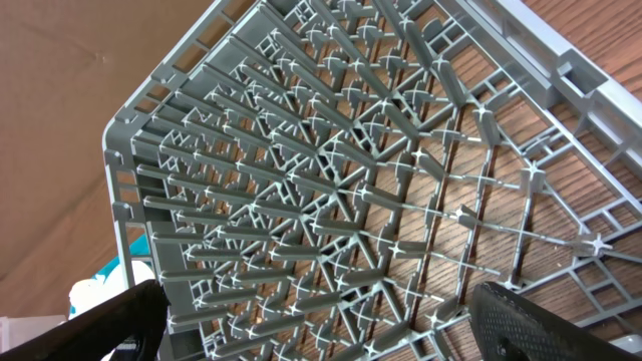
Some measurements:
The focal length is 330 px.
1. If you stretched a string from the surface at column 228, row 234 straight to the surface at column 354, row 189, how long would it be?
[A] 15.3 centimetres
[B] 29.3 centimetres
[A]
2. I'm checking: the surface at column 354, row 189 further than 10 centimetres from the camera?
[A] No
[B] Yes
[B]
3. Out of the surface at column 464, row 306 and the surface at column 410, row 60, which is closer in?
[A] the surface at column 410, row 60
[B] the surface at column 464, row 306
[B]
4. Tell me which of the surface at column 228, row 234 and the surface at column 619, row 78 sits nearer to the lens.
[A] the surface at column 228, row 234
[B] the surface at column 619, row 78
[B]
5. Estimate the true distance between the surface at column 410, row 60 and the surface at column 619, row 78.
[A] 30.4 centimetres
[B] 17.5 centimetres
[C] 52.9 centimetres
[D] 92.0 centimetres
[B]
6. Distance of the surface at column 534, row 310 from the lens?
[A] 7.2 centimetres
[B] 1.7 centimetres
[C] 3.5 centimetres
[A]
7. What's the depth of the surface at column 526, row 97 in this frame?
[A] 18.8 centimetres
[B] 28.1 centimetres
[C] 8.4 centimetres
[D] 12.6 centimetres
[B]
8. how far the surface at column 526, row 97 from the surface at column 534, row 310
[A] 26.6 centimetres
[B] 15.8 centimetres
[A]
